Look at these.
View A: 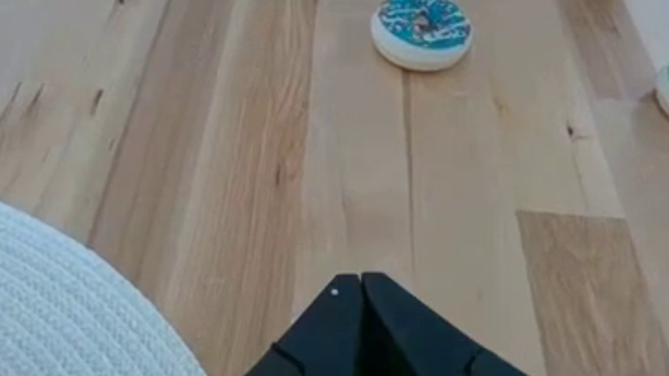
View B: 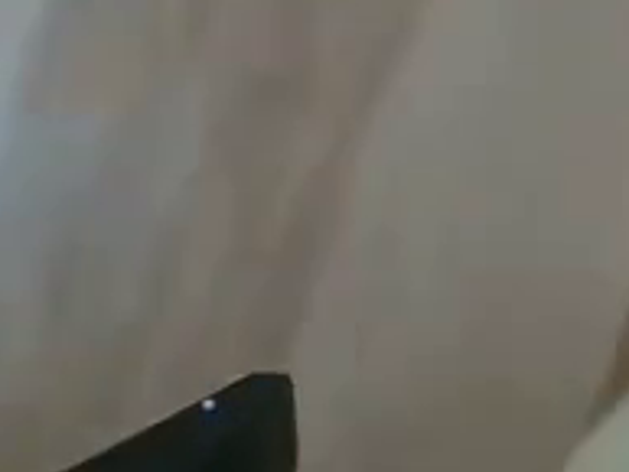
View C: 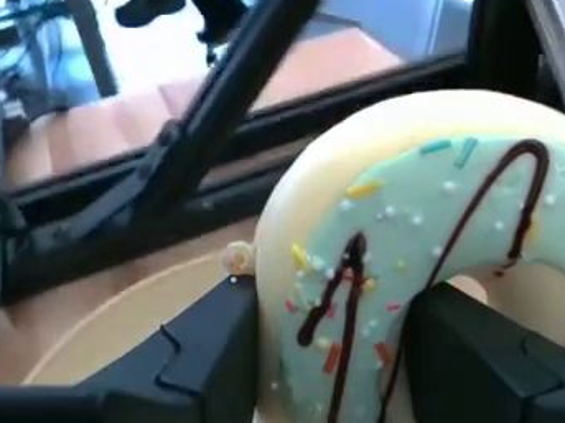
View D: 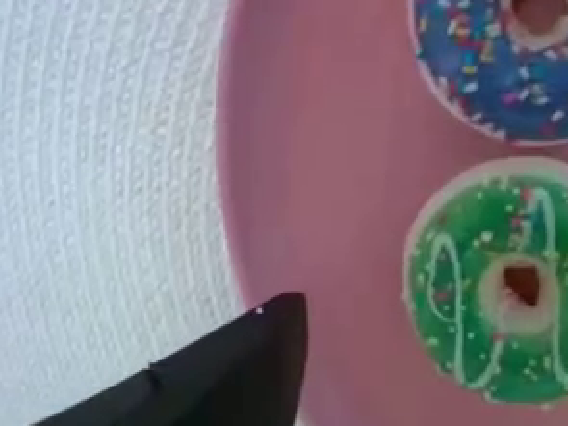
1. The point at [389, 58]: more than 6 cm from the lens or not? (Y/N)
Y
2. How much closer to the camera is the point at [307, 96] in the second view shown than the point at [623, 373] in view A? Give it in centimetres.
5.8 cm
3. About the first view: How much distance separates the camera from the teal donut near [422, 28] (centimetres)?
29.3 cm
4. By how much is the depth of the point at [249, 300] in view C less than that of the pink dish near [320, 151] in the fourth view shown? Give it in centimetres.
4.0 cm
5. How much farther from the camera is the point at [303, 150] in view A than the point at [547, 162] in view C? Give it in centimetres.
16.9 cm
